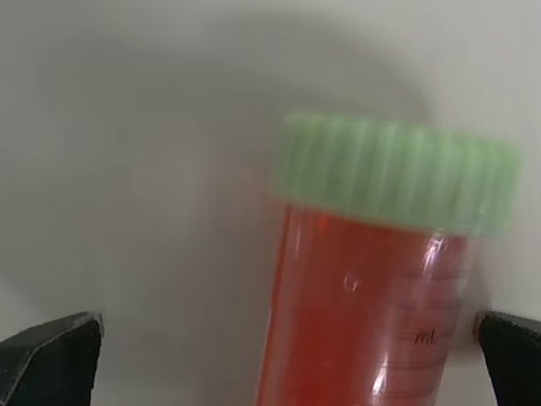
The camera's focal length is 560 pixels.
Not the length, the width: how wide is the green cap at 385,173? 1.4 centimeters.
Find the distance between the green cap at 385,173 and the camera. 7.7 centimeters.
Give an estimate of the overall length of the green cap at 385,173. 3.6 centimeters.
